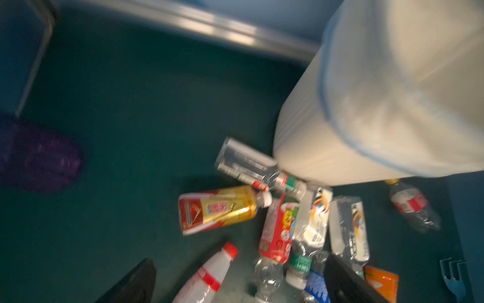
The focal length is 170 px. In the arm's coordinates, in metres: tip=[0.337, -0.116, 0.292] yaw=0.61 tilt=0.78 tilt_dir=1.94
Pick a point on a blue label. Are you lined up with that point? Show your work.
Blue label: pixel (316, 289)
Spot straight below the gripper: (208, 229)
Error right in the image ≈ 0.214 m
Error up in the image ≈ -0.107 m
Image right, in the arm's axes = (cos(yaw), sin(yaw)) = (cos(0.61), sin(0.61)) = (0.820, 0.573)
Image up, in the arm's axes = (-sin(yaw), cos(yaw)) = (-0.573, 0.820)
Move = error right × image right + error up × image up = 0.214 × (0.820, 0.573) + (-0.107) × (-0.573, 0.820) = (0.237, 0.035) m
New position = tip + move = (0.337, -0.116) + (0.237, 0.035) = (0.574, -0.081) m
Distance to move = √(0.237² + 0.035²) = 0.240 m
Lined up (within 0.02 m)? 0.240 ≥ 0.02, so no
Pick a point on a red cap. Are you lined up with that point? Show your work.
Red cap: pixel (229, 247)
Spot straight below the gripper: (208, 229)
Error right in the image ≈ 0.043 m
Error up in the image ≈ -0.033 m
Image right, in the arm's axes = (cos(yaw), sin(yaw)) = (cos(0.61), sin(0.61)) = (0.820, 0.573)
Image up, in the arm's axes = (-sin(yaw), cos(yaw)) = (-0.573, 0.820)
Move = error right × image right + error up × image up = 0.043 × (0.820, 0.573) + (-0.033) × (-0.573, 0.820) = (0.054, -0.002) m
New position = tip + move = (0.337, -0.116) + (0.054, -0.002) = (0.391, -0.118) m
Distance to move = √(0.054² + (-0.002)²) = 0.054 m
Lined up (within 0.02 m)? 0.054 ≥ 0.02, so no
